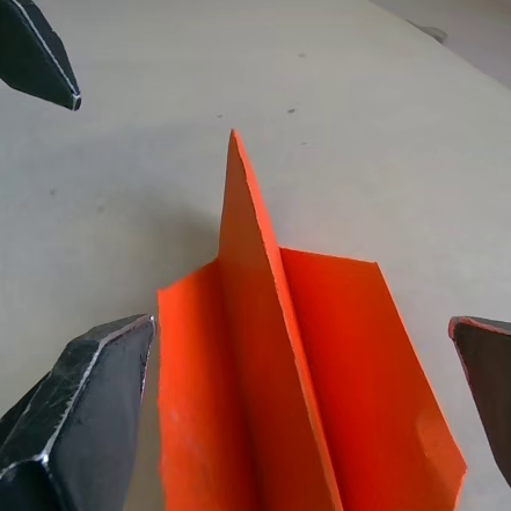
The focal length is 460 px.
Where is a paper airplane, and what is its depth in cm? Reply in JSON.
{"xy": [303, 422], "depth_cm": 10.2}
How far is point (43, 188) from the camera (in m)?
0.211
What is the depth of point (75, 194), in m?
0.210
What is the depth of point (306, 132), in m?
0.244
